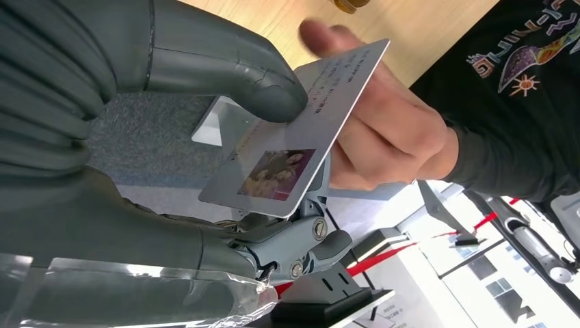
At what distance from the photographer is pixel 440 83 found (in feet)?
2.304

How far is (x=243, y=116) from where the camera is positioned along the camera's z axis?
1.347 meters

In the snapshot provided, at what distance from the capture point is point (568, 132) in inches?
20.79

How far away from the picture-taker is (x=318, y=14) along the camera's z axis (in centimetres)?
37.1

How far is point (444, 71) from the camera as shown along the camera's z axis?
70.2cm

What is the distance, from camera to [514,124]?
57.6 cm

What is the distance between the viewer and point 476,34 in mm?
674

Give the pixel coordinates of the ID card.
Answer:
[301,130]
